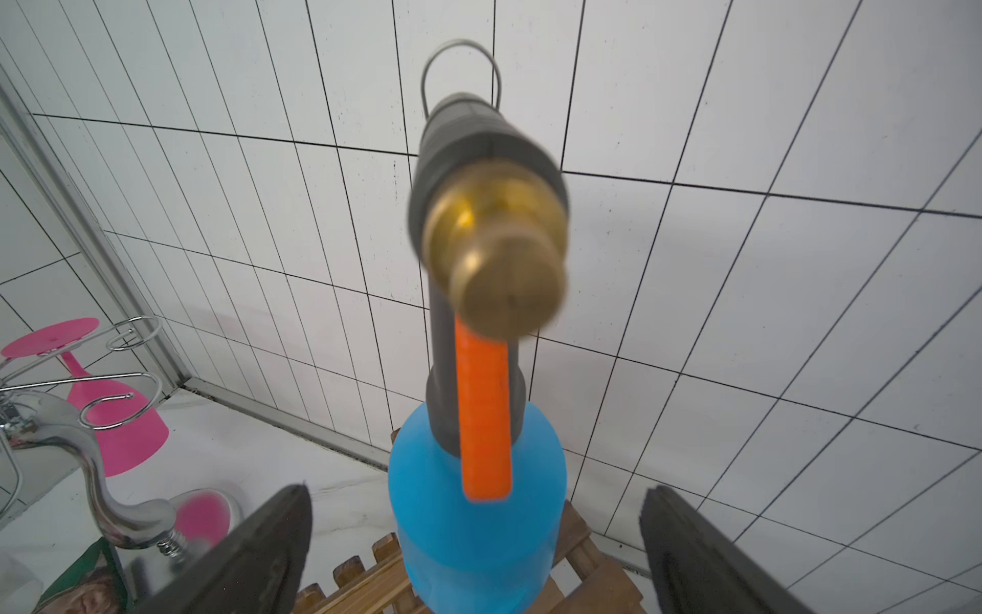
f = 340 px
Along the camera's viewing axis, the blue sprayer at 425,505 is 15 cm out.
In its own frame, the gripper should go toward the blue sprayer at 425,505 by 2 cm left and 6 cm down.
